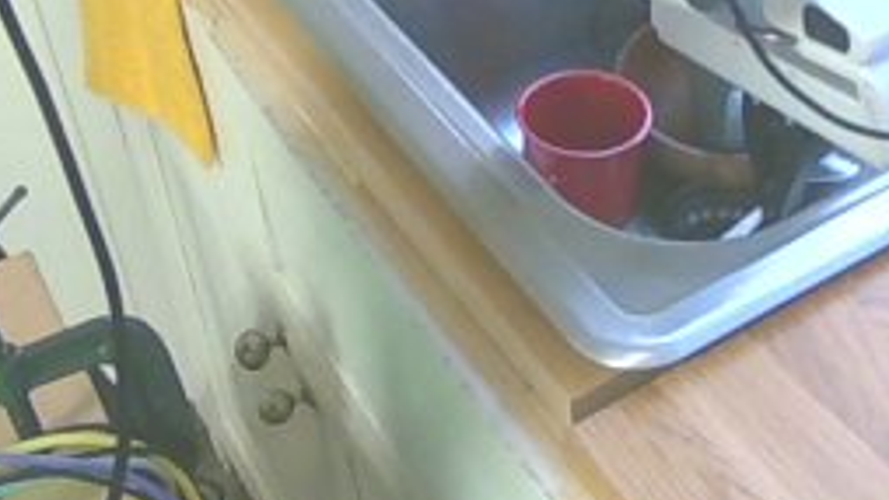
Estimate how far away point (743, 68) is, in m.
0.82
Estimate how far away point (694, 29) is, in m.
0.85
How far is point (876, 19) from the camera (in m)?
0.72
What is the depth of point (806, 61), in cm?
78.0
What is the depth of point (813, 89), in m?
0.78
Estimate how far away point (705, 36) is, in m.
0.84
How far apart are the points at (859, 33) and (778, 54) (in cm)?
8.9
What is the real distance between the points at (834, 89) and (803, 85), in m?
0.03
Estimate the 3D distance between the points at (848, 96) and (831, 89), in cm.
1.3
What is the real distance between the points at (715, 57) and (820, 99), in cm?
8.6
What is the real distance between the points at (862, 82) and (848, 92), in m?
0.02
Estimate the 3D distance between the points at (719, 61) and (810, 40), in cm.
10.4
